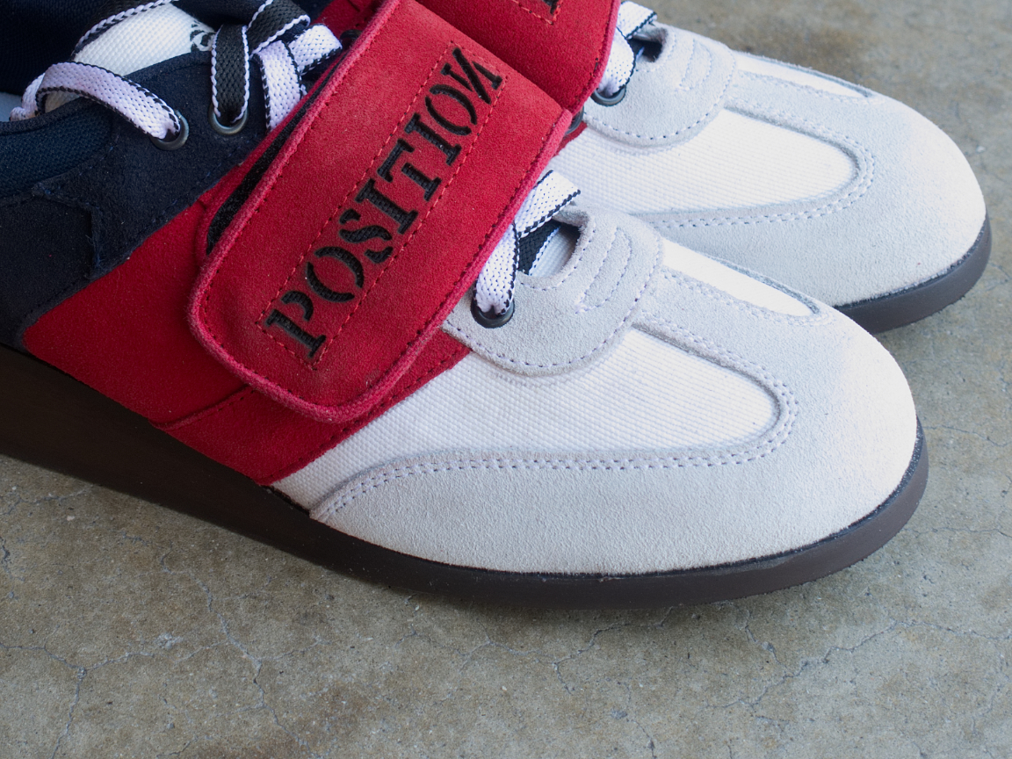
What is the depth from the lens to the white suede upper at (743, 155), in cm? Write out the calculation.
Edges: (589, 99), (979, 275)
Real span parallel to the image plane ≈ 11.4 cm
Apparent span = sqrt((979 - 589)^2 + (275 - 99)^2) = 428 px
Focal length ≈ 2630 px
Distance from the camera = focal length * real span / apparent span = 2630 * 11.4 / 428 = 70.1 cm
